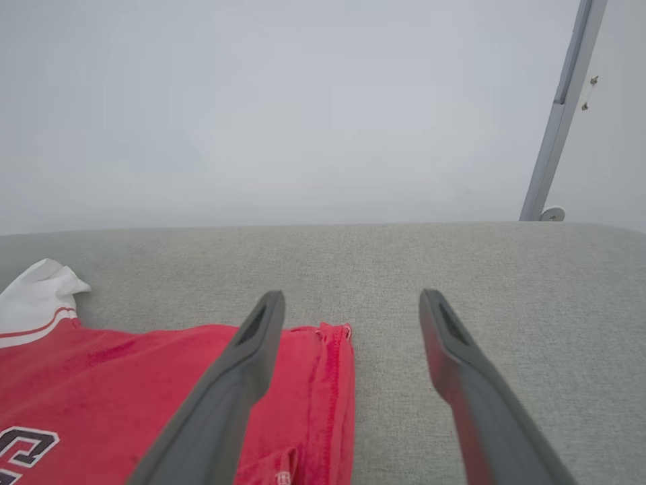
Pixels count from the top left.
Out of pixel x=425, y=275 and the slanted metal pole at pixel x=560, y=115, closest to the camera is pixel x=425, y=275.
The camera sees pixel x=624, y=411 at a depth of 8.0 inches.
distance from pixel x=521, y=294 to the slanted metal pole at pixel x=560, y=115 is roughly 14.7 inches
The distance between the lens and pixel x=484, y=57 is 17.1 inches.
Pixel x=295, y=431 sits 8.1 inches from the camera.
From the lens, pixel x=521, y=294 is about 11.8 inches away.
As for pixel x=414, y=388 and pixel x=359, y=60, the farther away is pixel x=359, y=60.
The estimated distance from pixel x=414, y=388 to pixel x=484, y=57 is 17.2 inches.
